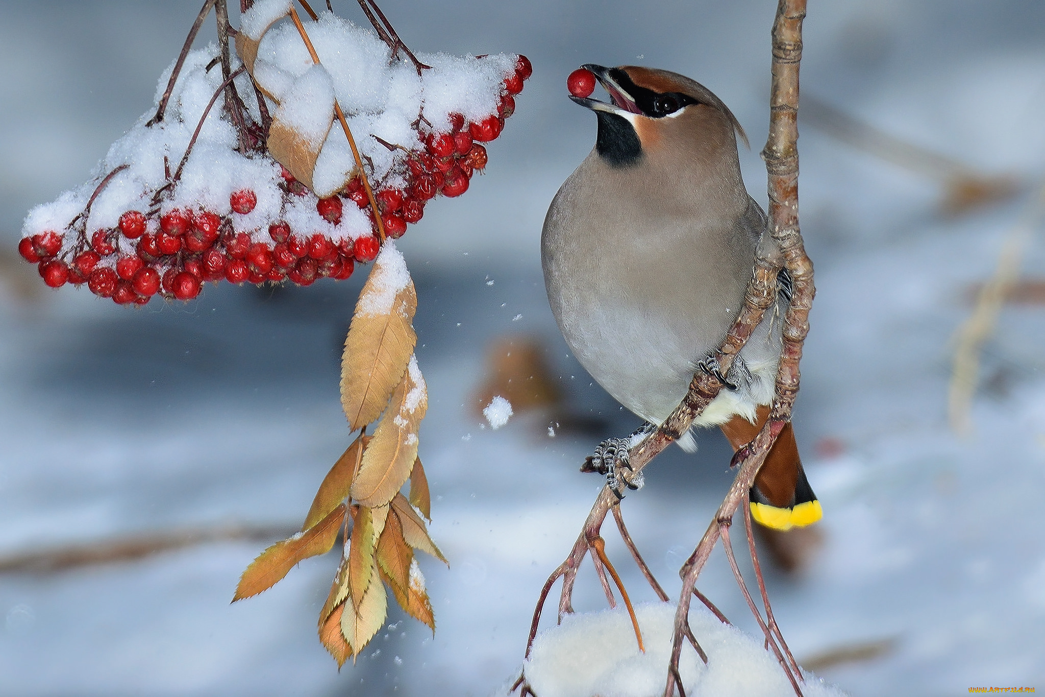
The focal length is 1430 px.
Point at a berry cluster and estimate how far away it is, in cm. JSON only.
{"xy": [262, 256], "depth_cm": 44.7}
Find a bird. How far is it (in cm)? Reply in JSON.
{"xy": [670, 271], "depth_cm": 53.7}
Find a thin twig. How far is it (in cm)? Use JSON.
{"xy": [345, 127], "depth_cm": 42.5}
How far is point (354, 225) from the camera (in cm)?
45.3
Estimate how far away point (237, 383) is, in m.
0.641
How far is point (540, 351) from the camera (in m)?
0.679
